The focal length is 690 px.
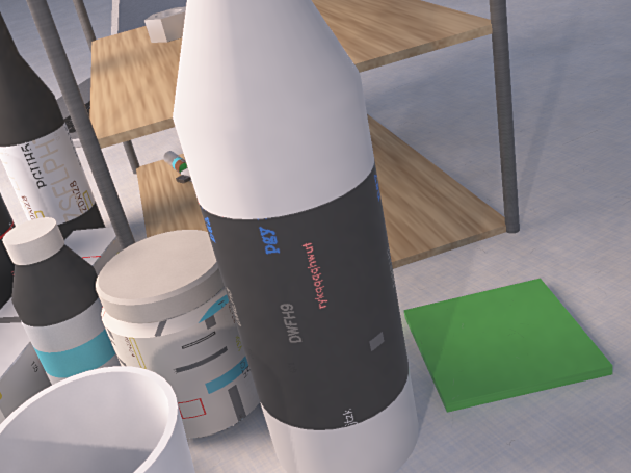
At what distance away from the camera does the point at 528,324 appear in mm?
399

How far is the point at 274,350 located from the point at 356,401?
0.044 metres

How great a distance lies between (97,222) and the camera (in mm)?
599

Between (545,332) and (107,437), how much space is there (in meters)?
0.246

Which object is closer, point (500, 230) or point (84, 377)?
point (84, 377)

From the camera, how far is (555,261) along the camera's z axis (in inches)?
18.07

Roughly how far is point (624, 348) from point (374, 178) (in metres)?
0.191

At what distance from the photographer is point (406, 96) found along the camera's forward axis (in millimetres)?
798

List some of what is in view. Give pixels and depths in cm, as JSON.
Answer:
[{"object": "battery", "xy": [175, 161], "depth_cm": 71.0}, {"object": "bottle", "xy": [26, 122], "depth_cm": 53.1}]

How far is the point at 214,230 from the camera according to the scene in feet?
0.903

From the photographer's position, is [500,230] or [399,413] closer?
[399,413]

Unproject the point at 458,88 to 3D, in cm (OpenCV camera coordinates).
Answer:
(16.1, -16.6, 78.4)

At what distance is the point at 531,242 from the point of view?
0.484m

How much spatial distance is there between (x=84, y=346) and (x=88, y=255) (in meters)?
0.137

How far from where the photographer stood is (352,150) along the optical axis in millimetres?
260

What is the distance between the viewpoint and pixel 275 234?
0.260 meters

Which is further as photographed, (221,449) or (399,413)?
(221,449)

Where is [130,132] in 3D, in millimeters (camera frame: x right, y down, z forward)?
(-108, -61, 394)
